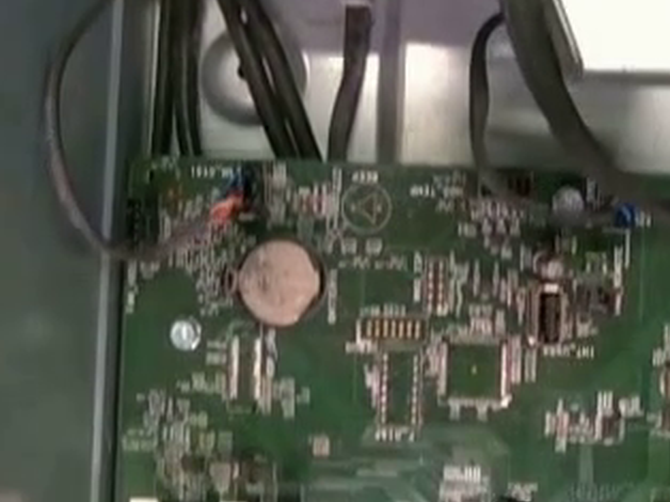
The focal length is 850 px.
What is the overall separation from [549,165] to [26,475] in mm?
142

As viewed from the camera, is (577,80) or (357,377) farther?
(357,377)

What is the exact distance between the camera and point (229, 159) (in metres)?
0.217

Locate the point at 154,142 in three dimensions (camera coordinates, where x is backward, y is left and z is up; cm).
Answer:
(-22.9, 4.7, 2.9)

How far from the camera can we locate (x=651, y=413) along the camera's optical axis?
208 mm

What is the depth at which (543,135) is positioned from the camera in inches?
8.72

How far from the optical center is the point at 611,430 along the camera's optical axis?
20.9 cm

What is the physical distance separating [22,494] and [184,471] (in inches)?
1.86

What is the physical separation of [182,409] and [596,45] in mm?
141

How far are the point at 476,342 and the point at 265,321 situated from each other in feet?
0.175

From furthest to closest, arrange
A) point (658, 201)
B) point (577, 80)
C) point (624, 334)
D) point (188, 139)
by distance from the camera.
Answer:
point (188, 139), point (624, 334), point (658, 201), point (577, 80)

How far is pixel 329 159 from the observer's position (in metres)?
0.225

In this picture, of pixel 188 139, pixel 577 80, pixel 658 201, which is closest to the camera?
pixel 577 80

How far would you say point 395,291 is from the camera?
214 mm

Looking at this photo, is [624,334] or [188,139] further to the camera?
[188,139]

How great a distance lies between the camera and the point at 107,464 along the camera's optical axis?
0.722 ft

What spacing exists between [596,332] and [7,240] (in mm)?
136

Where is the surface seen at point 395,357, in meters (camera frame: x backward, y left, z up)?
(-0.215, -0.016, -0.027)

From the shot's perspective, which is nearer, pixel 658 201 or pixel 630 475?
pixel 658 201

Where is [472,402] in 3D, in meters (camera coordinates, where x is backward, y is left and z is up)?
(-0.213, -0.035, -0.038)

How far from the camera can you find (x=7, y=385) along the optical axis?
17.3cm

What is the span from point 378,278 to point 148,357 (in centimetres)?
6.2

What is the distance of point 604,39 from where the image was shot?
5.02 inches
